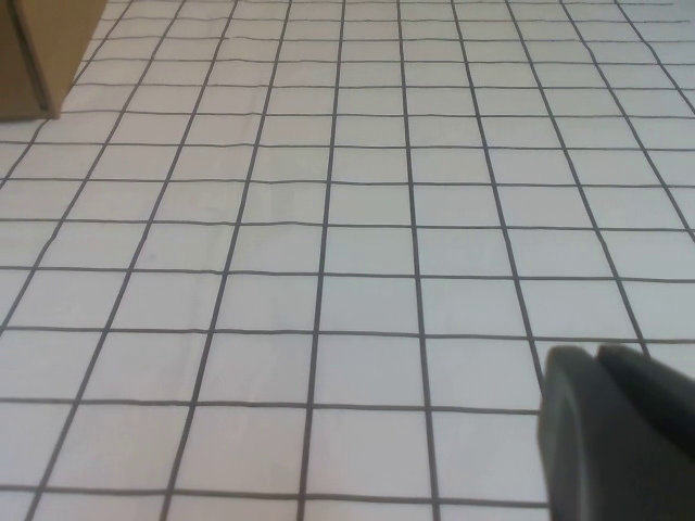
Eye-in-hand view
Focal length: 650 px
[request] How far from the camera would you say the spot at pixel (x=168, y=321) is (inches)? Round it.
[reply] 12 in
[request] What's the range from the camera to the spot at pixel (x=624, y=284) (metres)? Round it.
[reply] 0.32 m
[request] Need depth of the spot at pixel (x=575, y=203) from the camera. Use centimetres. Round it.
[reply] 36 cm
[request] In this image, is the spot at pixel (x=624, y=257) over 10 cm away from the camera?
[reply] yes
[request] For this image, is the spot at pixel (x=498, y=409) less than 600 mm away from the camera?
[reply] yes
